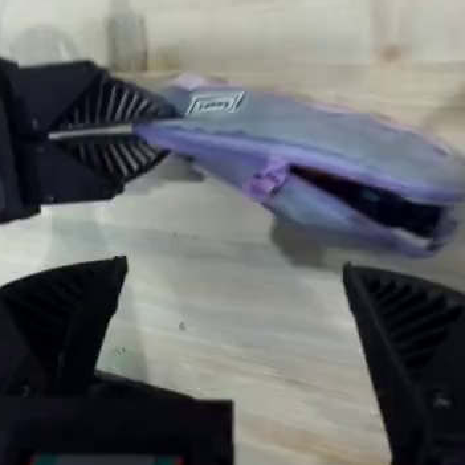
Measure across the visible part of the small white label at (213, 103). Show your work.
True span ≈ 3.3 cm
Edges: (191, 104), (240, 102)
Span in the image = √((240 - 191)² + (104 - 102)²) = 49 px
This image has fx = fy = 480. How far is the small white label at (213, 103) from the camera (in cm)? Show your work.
Distance from the camera = focal length · true span / span in the image = 480 · 3.3 / 49 = 32.3 cm
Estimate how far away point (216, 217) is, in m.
0.402
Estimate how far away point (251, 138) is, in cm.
27.1
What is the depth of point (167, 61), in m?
0.395
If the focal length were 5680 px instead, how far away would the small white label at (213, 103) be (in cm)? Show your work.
Distance from the camera = focal length · true span / span in the image = 5680 · 3.3 / 49 = 382.5 cm
